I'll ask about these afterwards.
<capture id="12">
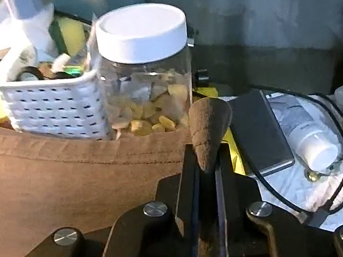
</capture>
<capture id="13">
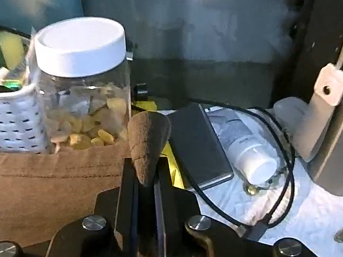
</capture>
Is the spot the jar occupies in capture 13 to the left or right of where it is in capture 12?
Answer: Left.
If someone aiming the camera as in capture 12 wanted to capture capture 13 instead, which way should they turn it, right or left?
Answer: Right.
